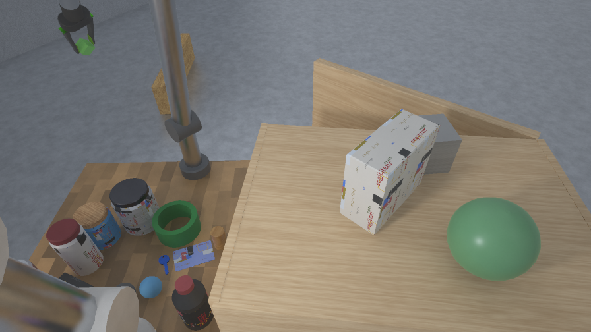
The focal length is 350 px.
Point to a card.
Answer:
(193,255)

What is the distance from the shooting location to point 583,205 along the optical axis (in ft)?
0.98

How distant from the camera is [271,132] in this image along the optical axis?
0.38 metres

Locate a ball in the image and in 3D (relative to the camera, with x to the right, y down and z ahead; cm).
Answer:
(493, 238), at (12.4, 4.5, 21.9)

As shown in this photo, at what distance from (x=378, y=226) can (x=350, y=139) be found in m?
0.12

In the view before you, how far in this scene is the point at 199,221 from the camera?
0.83 m

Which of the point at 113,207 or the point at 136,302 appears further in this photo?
the point at 113,207

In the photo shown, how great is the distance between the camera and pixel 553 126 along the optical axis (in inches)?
86.46

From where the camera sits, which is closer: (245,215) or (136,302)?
(245,215)

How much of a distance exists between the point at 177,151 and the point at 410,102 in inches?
72.01

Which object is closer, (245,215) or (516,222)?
(516,222)

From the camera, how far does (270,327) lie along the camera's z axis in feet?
0.83

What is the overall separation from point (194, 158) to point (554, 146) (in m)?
2.11

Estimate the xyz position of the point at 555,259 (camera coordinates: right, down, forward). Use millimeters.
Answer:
(195, 70, 263)

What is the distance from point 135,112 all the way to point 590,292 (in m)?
2.51

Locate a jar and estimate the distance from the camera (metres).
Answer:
(74, 246), 0.688 metres

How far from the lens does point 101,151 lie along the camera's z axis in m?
2.07

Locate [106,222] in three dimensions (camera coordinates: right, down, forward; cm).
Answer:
(-41.0, 12.2, 76.2)

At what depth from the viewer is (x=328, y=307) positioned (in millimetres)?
239

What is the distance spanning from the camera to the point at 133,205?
2.487 feet
